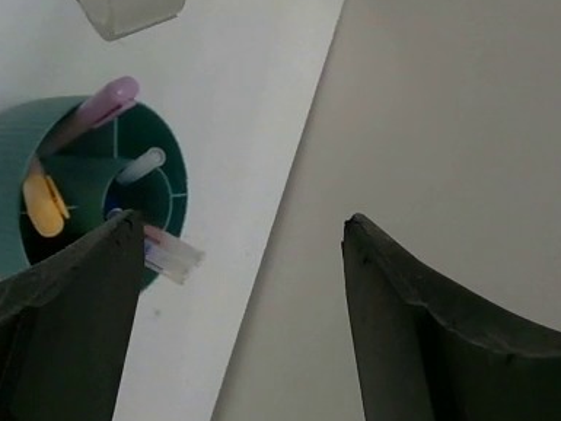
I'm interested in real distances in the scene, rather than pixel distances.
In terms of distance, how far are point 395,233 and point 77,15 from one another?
40.5 centimetres

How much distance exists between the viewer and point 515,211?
0.598 m

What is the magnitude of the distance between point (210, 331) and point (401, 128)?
1.088 feet

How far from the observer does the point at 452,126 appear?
672 millimetres

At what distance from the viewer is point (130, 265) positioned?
13.7cm

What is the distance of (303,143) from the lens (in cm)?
77.1

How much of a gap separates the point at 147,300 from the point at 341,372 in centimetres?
22.0

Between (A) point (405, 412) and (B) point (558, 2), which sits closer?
(A) point (405, 412)

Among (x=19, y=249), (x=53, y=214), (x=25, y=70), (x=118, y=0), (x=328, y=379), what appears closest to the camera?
(x=118, y=0)

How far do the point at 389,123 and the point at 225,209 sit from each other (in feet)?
0.780

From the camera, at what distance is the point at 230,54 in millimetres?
627

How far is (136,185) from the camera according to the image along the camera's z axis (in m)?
0.402

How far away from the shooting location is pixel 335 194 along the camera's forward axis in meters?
0.717

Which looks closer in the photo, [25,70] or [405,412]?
[405,412]

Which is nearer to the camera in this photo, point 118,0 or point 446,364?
point 446,364

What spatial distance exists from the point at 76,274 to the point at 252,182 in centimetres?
58.8

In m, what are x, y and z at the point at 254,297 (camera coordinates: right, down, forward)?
(-0.033, 0.106, 0.718)

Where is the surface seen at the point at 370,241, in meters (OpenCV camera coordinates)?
(0.019, 0.006, 0.122)

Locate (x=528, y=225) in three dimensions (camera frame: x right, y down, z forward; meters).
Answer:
(0.250, 0.014, 0.588)

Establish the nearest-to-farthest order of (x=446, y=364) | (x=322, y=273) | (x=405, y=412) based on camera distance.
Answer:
(x=446, y=364) < (x=405, y=412) < (x=322, y=273)

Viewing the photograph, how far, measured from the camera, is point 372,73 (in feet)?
2.497

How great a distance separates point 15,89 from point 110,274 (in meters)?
0.358

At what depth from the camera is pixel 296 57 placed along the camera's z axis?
74.0cm
